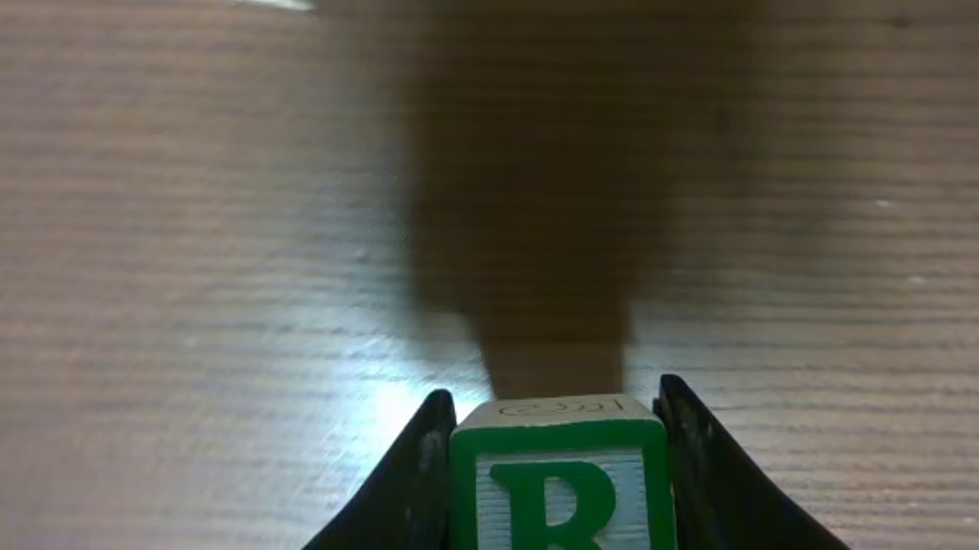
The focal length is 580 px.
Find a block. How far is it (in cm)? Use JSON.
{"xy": [561, 479], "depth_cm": 7.5}
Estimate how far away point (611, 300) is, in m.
0.121
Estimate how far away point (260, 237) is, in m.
0.118
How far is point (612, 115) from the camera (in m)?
0.115
